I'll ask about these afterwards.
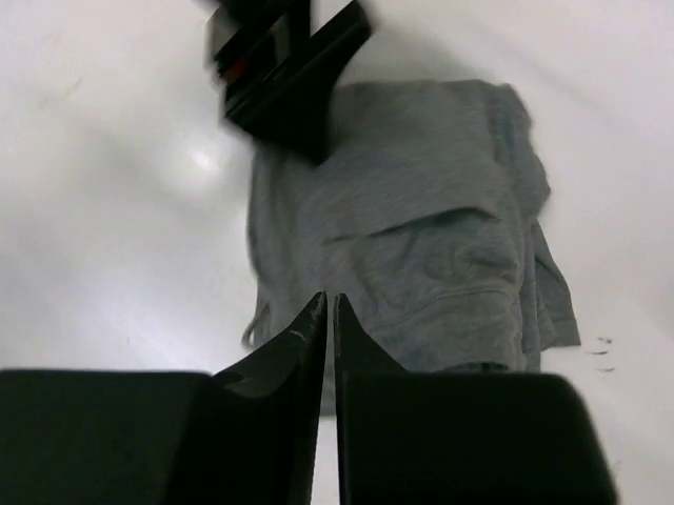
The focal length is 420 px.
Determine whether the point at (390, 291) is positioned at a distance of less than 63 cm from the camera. Yes
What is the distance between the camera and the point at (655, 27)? Its depth is about 33.9 cm.
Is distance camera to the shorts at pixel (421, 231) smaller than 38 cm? Yes
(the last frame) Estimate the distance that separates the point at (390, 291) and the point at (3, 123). About 36.9 cm.
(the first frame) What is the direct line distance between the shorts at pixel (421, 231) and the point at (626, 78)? Around 22.1 cm, point to point.
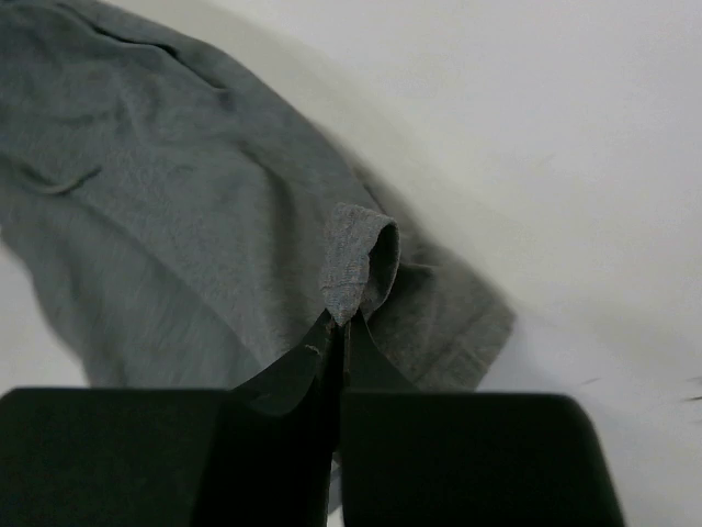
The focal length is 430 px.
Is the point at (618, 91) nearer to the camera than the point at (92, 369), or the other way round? The point at (618, 91) is closest.
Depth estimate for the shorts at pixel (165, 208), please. Estimated at 30.5 cm.
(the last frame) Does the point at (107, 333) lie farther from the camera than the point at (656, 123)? Yes
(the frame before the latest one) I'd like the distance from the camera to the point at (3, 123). Looks like 36.2 cm.
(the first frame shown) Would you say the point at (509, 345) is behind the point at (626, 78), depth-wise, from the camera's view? No
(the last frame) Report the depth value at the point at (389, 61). I'd estimate 31.4 cm.
